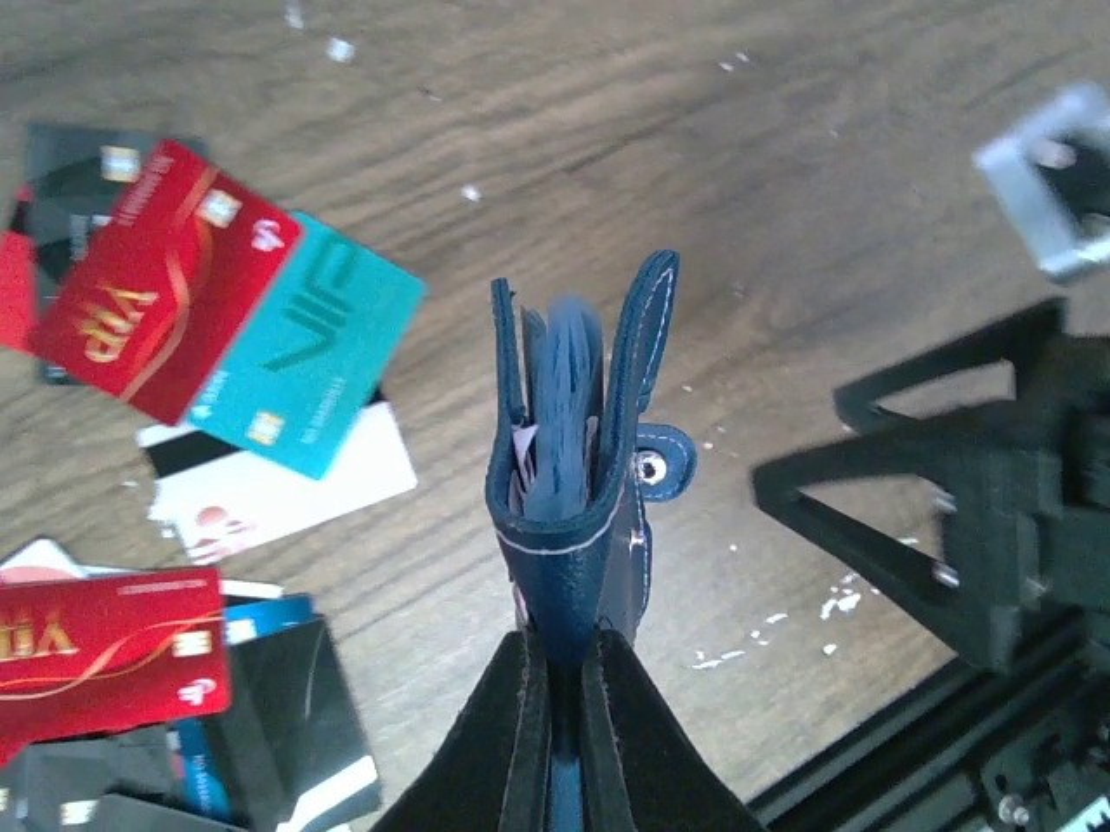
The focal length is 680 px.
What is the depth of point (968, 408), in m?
0.159
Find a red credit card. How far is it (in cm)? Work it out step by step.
Location: (106, 654)
Opposite edges: (102, 579), (115, 730)
Size in the image = √((115 − 102)² + (730 − 579)²) = 152 px
Physical size ≈ 5.5 cm
Depth = focal length × physical size ÷ size in the image = 680 × 5.5 ÷ 152 = 24.6 cm
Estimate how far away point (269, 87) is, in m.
0.236
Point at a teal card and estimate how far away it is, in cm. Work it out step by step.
Location: (295, 380)
Opposite edges: (254, 451), (362, 248)
Size in the image = √((362 − 254)² + (451 − 248)²) = 230 px
Physical size ≈ 8.5 cm
Depth = focal length × physical size ÷ size in the image = 680 × 8.5 ÷ 230 = 25.1 cm
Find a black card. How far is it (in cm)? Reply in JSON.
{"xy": [290, 753], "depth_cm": 26.4}
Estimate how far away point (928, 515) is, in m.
0.335
